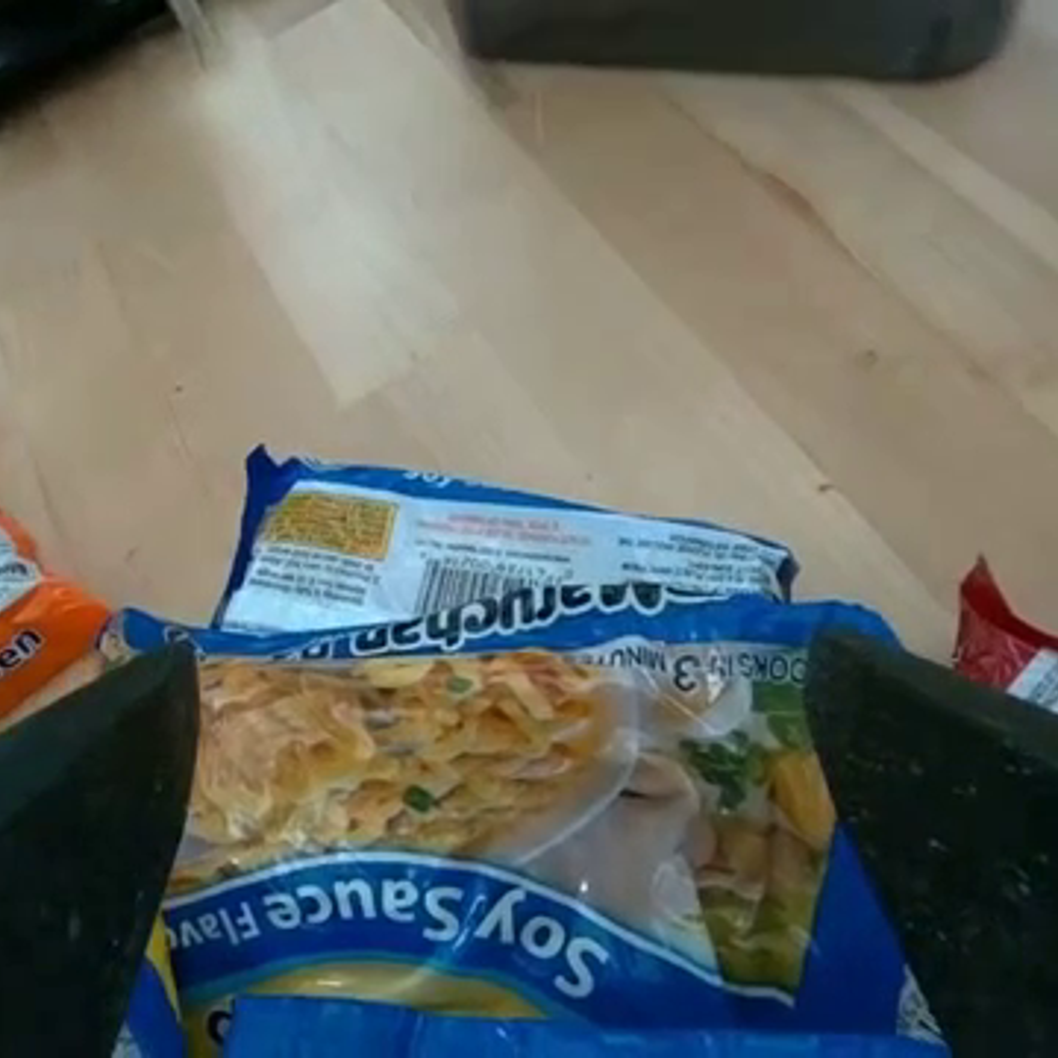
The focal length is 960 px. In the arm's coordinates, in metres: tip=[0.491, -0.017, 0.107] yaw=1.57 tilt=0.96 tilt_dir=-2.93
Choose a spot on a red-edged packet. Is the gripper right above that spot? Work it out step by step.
Red-edged packet: pixel (1047, 671)
Spot straight below the gripper: (563, 802)
Gap right in the image ≈ 0.086 m
Gap up in the image ≈ 0.030 m
Image right, in the arm's axes = (cos(yaw), sin(yaw)) = (cos(1.57), sin(1.57)) = (0.001, 1.000)
Image up, in the arm's axes = (-sin(yaw), cos(yaw)) = (-1.000, 0.001)
Move = gap right · image right + gap up · image up = 0.086 · (0.001, 1.000) + 0.030 · (-1.000, 0.001) = (-0.030, 0.086) m
Target = tip + move = (0.491, -0.017) + (-0.030, 0.086) = (0.461, 0.069) m
Distance to move = √((-0.030)² + 0.086²) = 0.091 m
Lined up (within 0.02 m)? 0.091 ≥ 0.02, so no
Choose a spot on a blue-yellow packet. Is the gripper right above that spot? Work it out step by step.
Blue-yellow packet: pixel (656, 900)
Spot straight below the gripper: (563, 802)
Gap right in the image ≈ 0.011 m
Gap up in the image ≈ -0.013 m
Image right, in the arm's axes = (cos(yaw), sin(yaw)) = (cos(1.57), sin(1.57)) = (0.001, 1.000)
Image up, in the arm's axes = (-sin(yaw), cos(yaw)) = (-1.000, 0.001)
Move = gap right · image right + gap up · image up = 0.011 · (0.001, 1.000) + (-0.013) · (-1.000, 0.001) = (0.013, 0.011) m
Target = tip + move = (0.491, -0.017) + (0.013, 0.011) = (0.504, -0.006) m
Distance to move = √(0.013² + 0.011²) = 0.017 m
Lined up (within 0.02 m)? 0.017 < 0.02, so yes
